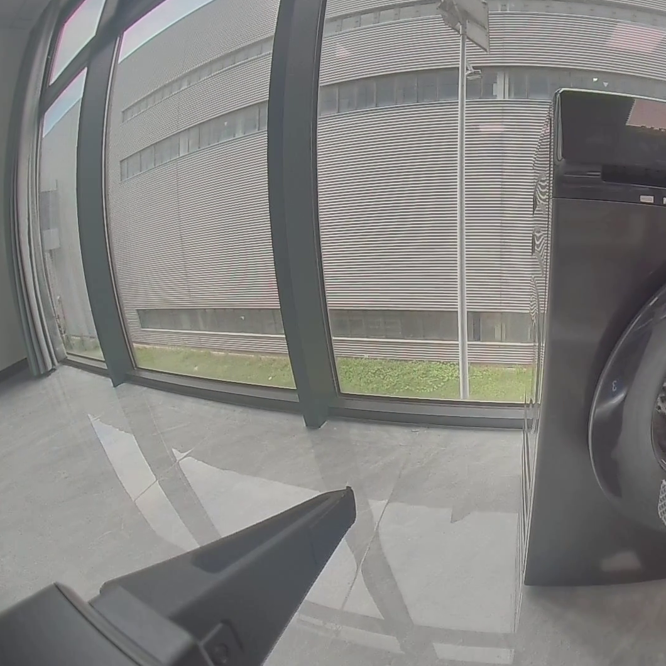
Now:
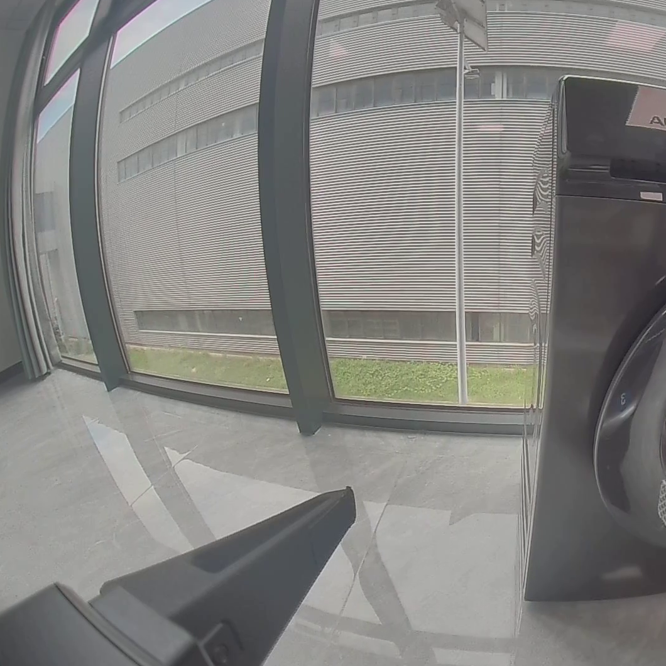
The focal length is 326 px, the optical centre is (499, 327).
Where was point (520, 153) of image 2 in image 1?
[521, 153]
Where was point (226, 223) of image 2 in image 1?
[232, 222]
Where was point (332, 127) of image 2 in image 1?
[334, 127]
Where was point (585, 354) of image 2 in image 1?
[580, 344]
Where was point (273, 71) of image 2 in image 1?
[279, 74]
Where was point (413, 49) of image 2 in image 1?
[416, 52]
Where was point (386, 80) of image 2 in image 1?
[390, 82]
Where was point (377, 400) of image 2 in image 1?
[380, 395]
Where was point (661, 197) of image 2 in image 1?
[650, 199]
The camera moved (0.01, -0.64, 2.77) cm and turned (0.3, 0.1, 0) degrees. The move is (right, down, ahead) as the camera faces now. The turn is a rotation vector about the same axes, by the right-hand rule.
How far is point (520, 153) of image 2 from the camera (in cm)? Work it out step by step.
Match in image 1: (521, 153)
Lens distortion: too large to triangulate
Estimated depth ≈ 85.9 cm
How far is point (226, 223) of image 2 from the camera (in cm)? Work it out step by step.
Match in image 1: (232, 222)
Lens distortion: too large to triangulate
Estimated depth ≈ 95.4 cm
